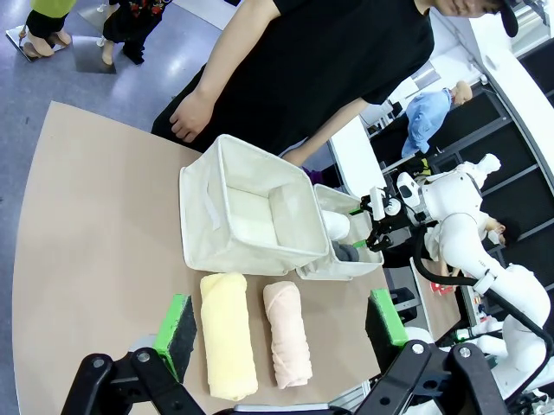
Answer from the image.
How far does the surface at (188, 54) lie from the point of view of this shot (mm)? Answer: 2278 millimeters
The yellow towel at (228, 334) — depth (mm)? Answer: 472 millimeters
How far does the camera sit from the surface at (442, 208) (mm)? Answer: 639 millimeters
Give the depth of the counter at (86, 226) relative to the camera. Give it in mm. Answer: 427 millimeters
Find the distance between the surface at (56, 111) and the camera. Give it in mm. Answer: 445 millimeters
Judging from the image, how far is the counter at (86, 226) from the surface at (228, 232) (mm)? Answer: 227 millimeters
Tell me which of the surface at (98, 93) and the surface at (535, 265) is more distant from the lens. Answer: the surface at (535, 265)
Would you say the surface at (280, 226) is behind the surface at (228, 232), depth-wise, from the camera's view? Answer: yes
